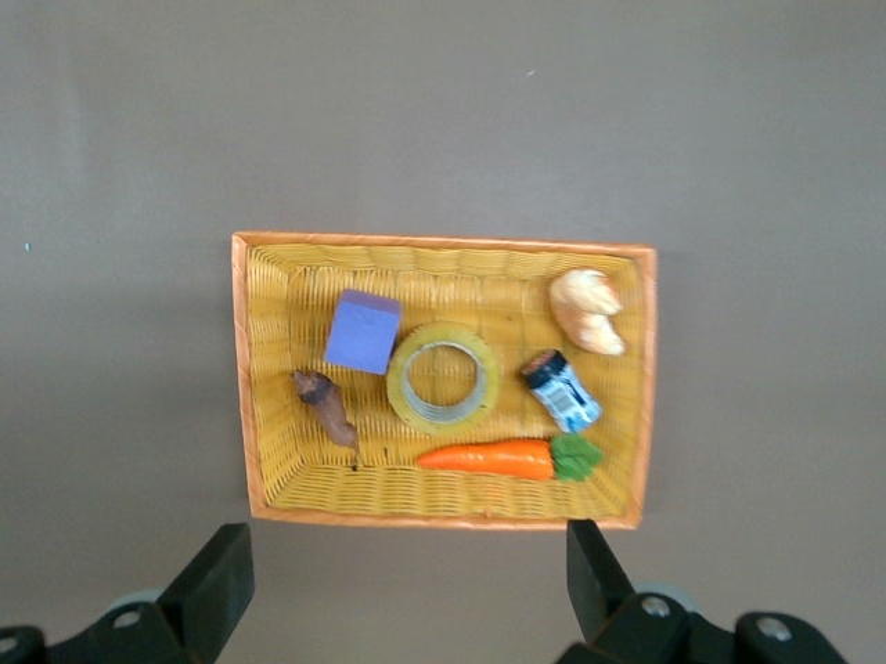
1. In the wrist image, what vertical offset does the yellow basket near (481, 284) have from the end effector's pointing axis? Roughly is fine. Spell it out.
Seven centimetres up
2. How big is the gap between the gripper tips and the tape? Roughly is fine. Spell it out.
Thirty-eight centimetres
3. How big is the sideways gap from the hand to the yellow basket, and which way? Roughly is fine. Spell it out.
Five centimetres right
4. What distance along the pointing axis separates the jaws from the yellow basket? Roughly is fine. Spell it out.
Forty centimetres
